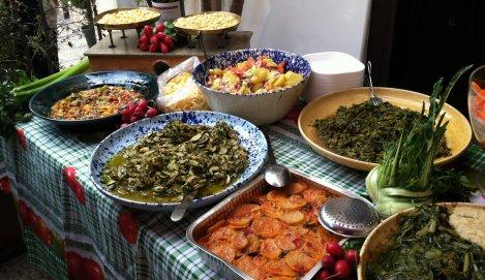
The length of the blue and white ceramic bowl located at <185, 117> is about 0.40 metres.
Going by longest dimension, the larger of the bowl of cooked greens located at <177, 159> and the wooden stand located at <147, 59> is the wooden stand.
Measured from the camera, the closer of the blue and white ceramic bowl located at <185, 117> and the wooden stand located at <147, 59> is the blue and white ceramic bowl.
